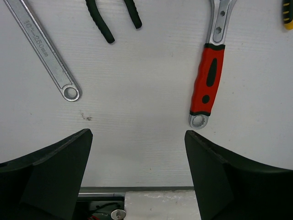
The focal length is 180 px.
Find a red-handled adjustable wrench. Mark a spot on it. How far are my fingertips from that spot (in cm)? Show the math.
Where the fingertips would meet: pixel (138, 133), depth ≈ 14.9 cm
Red-handled adjustable wrench: pixel (208, 82), depth ≈ 26.0 cm
Forward = object depth - fingertip depth = 26.0 - 14.9 = 11.1 cm
Right of the fingertips ≈ 9.9 cm
Down from the fingertips ≈ -6.1 cm
Straight-line distance = √(forward² + right² + down²) = √(11.1² + 9.9² + (-6.1)²) = 16.1 cm
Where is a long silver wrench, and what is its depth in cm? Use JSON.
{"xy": [43, 51], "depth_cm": 23.2}
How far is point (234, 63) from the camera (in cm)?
26.9
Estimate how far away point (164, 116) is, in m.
0.289
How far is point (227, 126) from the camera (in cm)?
30.9
